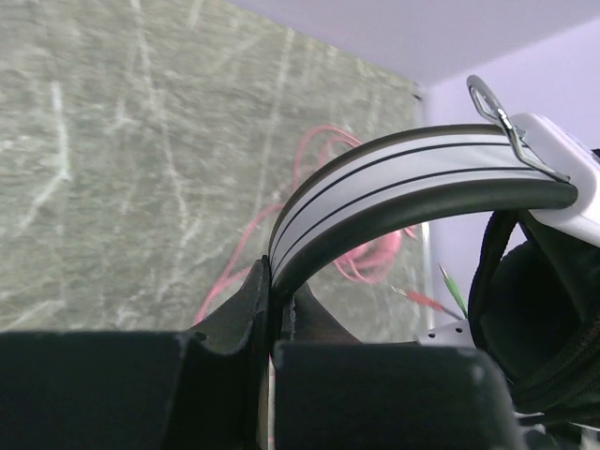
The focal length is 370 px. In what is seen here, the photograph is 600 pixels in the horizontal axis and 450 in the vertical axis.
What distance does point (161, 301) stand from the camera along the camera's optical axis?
1.397 ft

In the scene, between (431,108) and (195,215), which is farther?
(431,108)

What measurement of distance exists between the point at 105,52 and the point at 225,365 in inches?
18.43

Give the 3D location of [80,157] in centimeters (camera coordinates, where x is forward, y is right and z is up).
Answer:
(38.4, -23.1, 7.4)

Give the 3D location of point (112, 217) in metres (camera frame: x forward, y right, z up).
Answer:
(0.399, -0.204, 0.011)

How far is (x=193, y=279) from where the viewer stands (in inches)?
17.79

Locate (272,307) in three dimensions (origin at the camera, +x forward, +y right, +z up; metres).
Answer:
(0.102, -0.007, -0.022)

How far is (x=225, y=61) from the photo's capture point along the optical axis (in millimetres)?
502

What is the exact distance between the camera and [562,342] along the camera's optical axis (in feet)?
0.524

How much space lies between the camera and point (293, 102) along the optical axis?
1.880 ft

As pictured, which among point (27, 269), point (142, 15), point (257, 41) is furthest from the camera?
point (257, 41)

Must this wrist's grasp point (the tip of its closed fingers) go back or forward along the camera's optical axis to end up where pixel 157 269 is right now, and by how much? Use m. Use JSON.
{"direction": "forward", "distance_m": 0.276}

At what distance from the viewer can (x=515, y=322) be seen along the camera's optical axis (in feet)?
0.579

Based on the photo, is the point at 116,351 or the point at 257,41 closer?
the point at 116,351

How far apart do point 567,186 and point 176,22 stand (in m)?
0.502

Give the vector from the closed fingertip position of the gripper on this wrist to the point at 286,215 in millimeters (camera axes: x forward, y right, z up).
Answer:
(-37, 2, 21)

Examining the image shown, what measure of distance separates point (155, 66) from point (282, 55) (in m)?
0.208

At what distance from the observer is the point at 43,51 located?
0.370 metres

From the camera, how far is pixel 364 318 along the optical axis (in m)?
0.638

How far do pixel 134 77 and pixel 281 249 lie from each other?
410 mm

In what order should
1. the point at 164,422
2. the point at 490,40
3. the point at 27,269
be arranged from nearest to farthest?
the point at 164,422, the point at 27,269, the point at 490,40

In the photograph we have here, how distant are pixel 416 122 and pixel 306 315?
2.541 feet

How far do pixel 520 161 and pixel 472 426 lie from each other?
72 millimetres

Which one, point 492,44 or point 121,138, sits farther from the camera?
point 492,44

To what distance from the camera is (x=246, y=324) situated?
87 millimetres

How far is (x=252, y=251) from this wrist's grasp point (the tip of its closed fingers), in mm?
363

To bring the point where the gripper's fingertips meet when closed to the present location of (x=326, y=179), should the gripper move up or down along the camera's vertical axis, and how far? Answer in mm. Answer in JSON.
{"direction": "up", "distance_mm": 31}
